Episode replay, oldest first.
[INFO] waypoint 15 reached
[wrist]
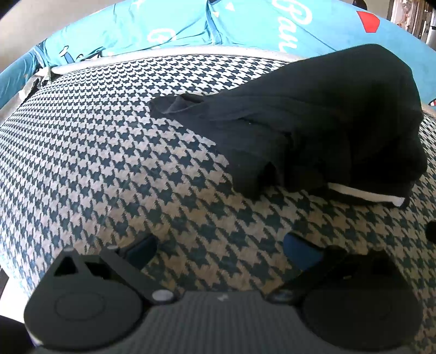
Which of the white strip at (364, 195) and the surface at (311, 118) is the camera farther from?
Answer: white strip at (364, 195)
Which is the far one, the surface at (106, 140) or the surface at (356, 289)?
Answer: surface at (106, 140)
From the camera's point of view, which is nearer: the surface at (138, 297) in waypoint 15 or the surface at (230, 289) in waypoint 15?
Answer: surface at (138, 297) in waypoint 15
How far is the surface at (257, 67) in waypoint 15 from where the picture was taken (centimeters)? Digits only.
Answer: 29.9
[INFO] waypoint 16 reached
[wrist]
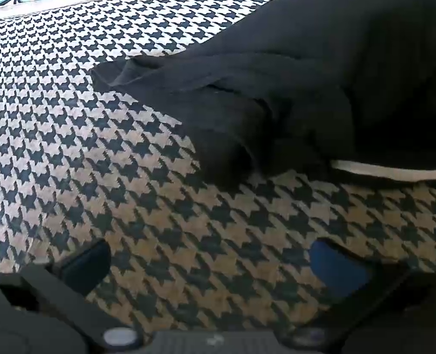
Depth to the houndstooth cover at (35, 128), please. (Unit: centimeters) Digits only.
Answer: 26.3
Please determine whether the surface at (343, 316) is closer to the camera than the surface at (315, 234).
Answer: Yes.
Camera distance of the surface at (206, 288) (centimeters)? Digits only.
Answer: 16.7
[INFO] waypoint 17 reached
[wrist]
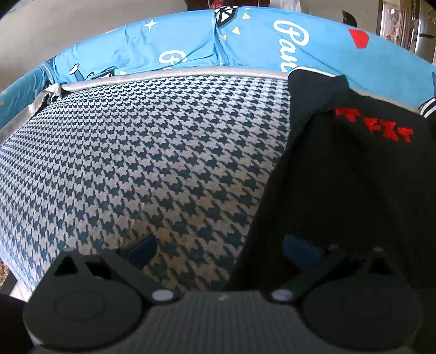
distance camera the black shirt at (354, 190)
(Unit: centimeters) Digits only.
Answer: 18.5
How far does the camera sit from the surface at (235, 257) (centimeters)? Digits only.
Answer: 15.4
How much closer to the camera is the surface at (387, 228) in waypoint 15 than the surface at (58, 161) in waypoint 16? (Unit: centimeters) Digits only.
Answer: 9.0
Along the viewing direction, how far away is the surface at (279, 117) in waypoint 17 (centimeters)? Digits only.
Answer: 28.2
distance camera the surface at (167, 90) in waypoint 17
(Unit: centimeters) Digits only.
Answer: 36.7
